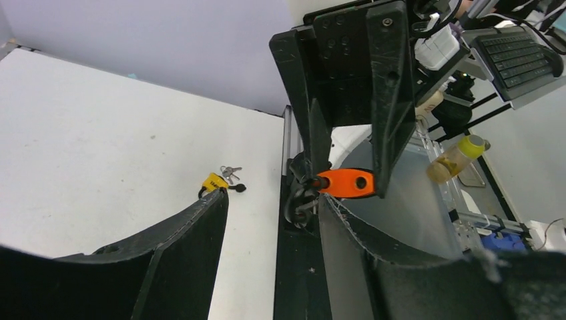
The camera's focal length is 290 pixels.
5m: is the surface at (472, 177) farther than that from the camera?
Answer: No.
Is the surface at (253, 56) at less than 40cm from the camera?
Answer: No.
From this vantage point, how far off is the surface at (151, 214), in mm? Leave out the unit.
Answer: 568
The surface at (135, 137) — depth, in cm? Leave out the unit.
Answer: 66.3
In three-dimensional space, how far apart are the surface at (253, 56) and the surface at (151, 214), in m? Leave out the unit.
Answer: 0.468
